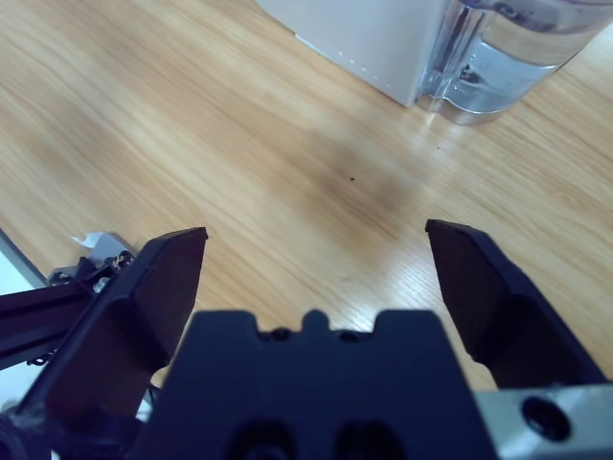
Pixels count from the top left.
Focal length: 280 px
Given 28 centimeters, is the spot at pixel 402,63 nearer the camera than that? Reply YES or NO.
YES

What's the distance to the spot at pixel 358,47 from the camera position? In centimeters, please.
20.7

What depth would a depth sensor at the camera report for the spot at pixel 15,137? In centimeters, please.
33.8

